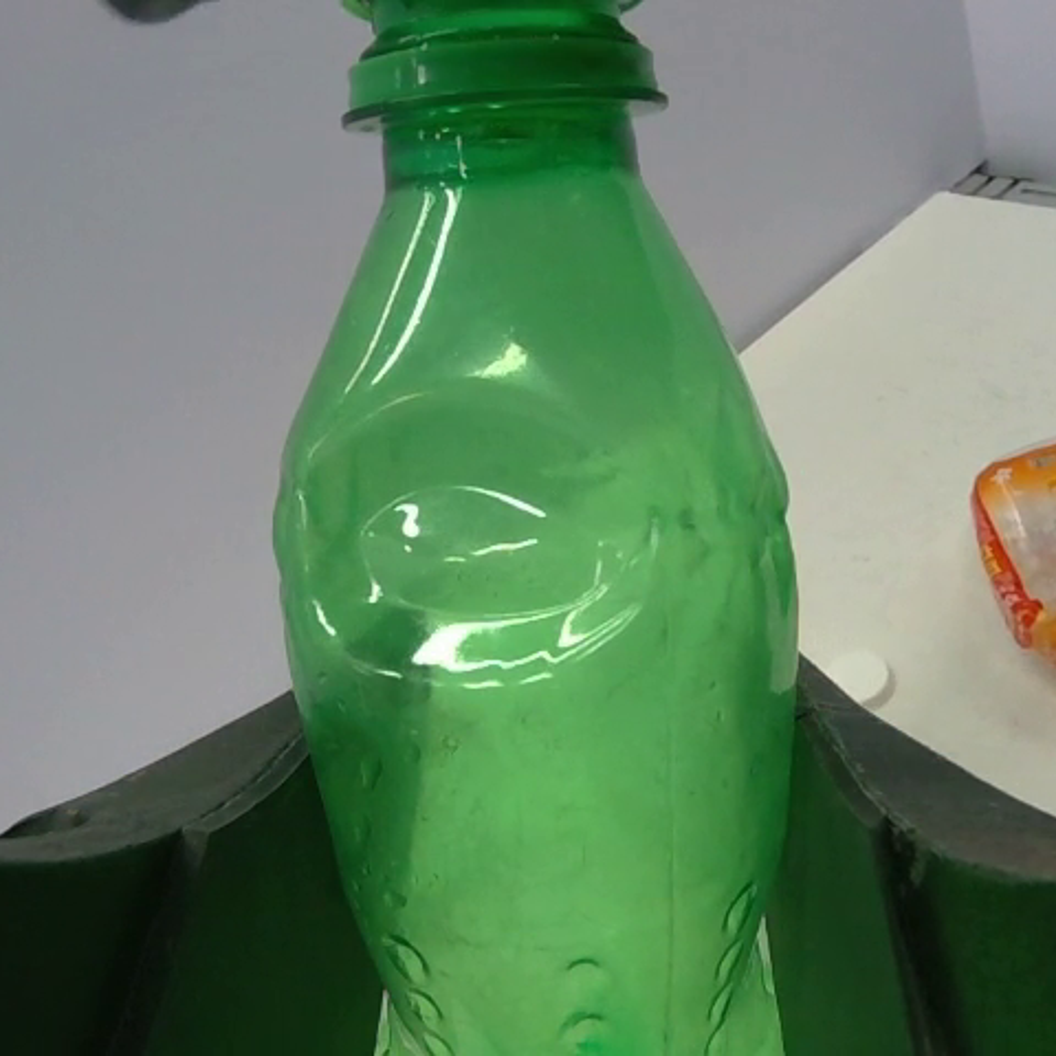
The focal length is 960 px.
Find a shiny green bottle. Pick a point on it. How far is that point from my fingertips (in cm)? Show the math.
Where the fingertips would meet: pixel (586, 648), depth ≈ 14.9 cm
Shiny green bottle: pixel (540, 595), depth ≈ 8.0 cm
Forward = object depth - fingertip depth = 8.0 - 14.9 = -6.9 cm
Right of the fingertips ≈ -0.2 cm
Down from the fingertips ≈ -1.2 cm
Distance = √(forward² + right² + down²) = √((-6.9)² + (-0.2)² + (-1.2)²) = 7.0 cm
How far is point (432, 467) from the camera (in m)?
0.082
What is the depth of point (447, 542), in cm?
8.1
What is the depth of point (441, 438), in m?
0.082
